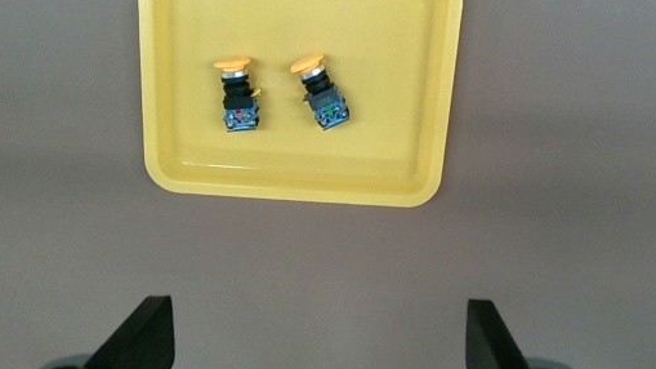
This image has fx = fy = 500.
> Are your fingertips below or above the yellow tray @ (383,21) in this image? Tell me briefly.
The fingertips appear below the yellow tray @ (383,21) in the image.
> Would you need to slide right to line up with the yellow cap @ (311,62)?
Nope
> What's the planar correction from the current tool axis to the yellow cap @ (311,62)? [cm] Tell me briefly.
The gripper should go 3.7 cm left and 8.8 cm up.
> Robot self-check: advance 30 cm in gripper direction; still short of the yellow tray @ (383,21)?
Yep
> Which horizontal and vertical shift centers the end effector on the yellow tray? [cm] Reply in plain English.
Needs 4.1 cm right and 13.3 cm up to point at the yellow tray.
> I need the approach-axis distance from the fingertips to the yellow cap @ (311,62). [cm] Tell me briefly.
Around 38.3 cm forward.
